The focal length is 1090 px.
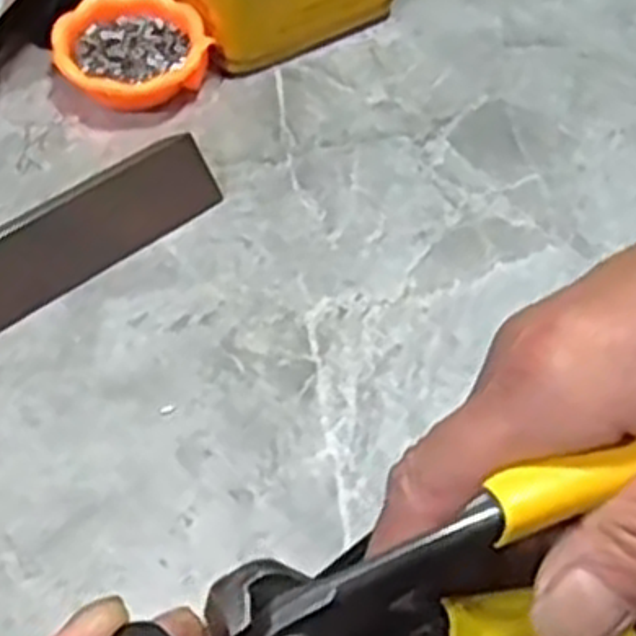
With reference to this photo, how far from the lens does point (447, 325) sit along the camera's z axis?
0.485m

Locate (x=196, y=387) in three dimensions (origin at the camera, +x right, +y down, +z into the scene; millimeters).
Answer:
(-51, 29, 457)

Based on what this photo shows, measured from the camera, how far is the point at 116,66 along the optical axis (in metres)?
0.559

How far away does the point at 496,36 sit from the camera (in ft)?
1.991

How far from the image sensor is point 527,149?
0.555m

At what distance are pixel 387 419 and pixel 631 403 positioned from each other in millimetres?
234

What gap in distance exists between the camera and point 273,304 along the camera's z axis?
486 mm

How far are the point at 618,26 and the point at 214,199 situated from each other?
260 millimetres

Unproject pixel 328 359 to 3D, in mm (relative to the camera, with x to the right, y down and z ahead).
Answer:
(4, 17, 470)

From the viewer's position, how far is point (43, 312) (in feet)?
1.557

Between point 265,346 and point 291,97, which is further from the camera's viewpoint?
point 291,97

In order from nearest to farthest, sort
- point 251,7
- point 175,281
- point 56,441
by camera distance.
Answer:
point 56,441 < point 175,281 < point 251,7

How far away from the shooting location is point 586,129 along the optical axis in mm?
565

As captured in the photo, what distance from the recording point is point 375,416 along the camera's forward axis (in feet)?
1.493

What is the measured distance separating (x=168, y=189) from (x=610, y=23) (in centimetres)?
27.7

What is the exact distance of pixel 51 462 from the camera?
433 millimetres

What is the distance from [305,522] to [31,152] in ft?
0.775

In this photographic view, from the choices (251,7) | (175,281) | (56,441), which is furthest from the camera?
(251,7)

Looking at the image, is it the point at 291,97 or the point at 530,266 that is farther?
the point at 291,97

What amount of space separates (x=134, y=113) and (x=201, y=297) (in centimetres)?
12.1

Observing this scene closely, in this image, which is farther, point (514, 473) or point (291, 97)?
point (291, 97)

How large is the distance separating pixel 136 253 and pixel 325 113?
0.134 m

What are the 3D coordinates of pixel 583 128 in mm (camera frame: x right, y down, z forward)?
(136, -98, 566)
